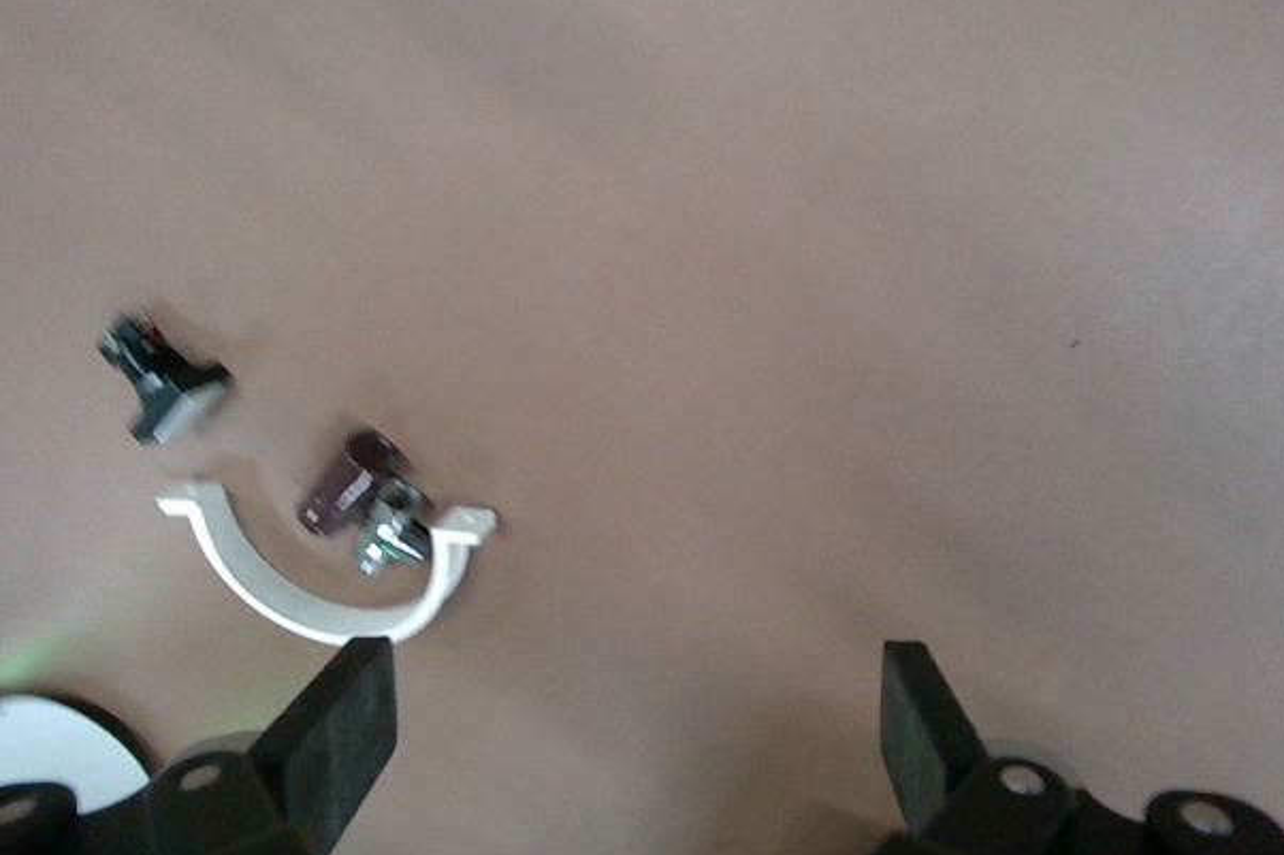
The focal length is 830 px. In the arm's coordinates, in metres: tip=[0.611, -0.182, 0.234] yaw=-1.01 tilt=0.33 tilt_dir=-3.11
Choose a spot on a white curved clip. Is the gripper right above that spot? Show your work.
White curved clip: at (301, 610)
Where the gripper would land: (754, 321)
Offset right in the picture ≈ -0.270 m
Offset up in the picture ≈ -0.192 m
Picture right, in the arm's axes = (cos(yaw), sin(yaw)) = (cos(-1.01), sin(-1.01)) = (0.532, -0.847)
Picture up, in the arm's axes = (-sin(yaw), cos(yaw)) = (0.847, 0.532)
Move = offset right · picture right + offset up · picture up = -0.270 · (0.532, -0.847) + (-0.192) · (0.847, 0.532) = (-0.306, 0.127) m
New position = tip + move = (0.611, -0.182) + (-0.306, 0.127) = (0.305, -0.055) m
Distance to move = √((-0.306)² + 0.127²) = 0.331 m
Lined up (within 0.02 m)? 0.331 ≥ 0.02, so no
